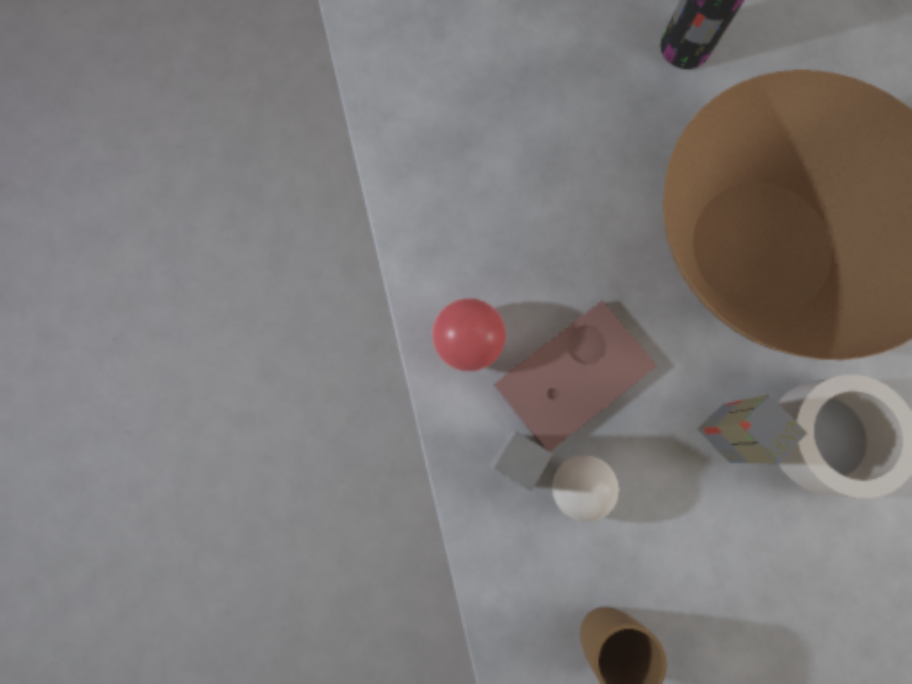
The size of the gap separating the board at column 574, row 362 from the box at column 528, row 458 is 0.7cm.
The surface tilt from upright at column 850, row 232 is 39 degrees.
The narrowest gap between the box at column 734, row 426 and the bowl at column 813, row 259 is 3.5cm.
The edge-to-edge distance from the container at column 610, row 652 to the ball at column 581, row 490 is 7.4cm.
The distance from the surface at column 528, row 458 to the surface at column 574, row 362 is 12.8cm.
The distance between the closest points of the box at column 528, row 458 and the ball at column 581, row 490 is 1.8cm.
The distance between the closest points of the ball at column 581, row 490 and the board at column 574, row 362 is 1.7cm.
